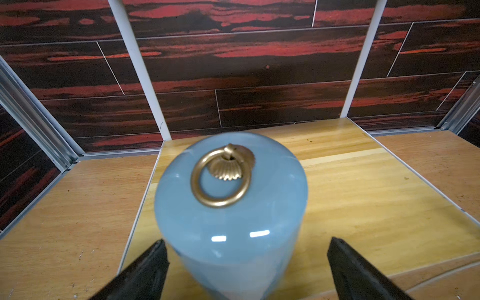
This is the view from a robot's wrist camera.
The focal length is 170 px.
lateral/vertical alignment correction for the blue canister
(in m) Number only. Use signs: + is right and up. -> [-0.005, +0.047]
